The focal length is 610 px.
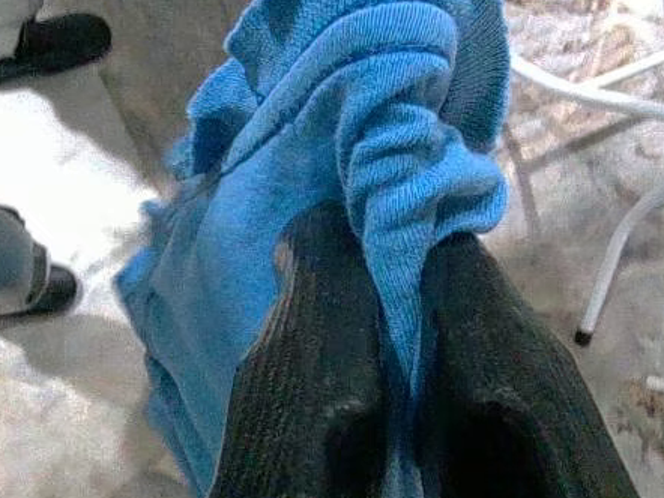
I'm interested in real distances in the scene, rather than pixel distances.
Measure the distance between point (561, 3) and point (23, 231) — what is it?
1022 mm

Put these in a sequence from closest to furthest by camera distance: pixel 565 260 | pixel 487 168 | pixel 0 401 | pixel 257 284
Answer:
pixel 487 168
pixel 257 284
pixel 0 401
pixel 565 260

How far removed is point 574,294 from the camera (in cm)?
107.1

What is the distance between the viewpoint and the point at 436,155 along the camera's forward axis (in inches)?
3.10

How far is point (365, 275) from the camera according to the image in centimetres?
7.2

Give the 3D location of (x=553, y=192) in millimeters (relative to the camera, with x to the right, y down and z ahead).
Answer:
(392, -100, 1067)

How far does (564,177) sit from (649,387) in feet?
1.376

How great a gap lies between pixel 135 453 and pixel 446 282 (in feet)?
2.759

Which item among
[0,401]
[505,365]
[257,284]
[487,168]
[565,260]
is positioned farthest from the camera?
[565,260]

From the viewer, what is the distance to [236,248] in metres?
0.113

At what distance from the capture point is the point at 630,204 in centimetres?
112.1

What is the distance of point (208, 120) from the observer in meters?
0.127

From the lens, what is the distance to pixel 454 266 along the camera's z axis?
2.88 inches

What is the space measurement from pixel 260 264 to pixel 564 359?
0.196 feet

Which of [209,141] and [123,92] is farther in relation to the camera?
[123,92]

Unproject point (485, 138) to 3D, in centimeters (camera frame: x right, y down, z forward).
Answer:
(2.5, -1.8, 9.8)

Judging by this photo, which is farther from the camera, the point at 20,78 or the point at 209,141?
the point at 20,78

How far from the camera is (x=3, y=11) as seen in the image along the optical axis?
53.0 centimetres

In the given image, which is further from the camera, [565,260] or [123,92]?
[565,260]

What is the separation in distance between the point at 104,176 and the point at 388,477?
2.689ft

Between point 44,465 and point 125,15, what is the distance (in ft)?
1.994

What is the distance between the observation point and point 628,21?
113.9 cm

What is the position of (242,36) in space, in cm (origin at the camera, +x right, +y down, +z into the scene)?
(-1.7, -3.9, 11.2)
